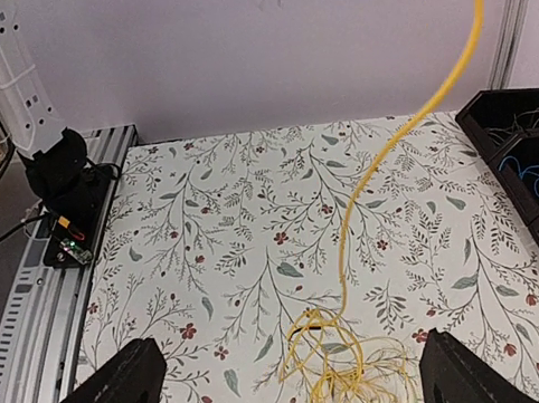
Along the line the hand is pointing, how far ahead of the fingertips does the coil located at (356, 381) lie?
That'd be 0.144 m.
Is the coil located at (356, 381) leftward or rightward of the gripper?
Easy: right.
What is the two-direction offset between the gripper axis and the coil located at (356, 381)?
Move 0.070 m right and 0.246 m down.
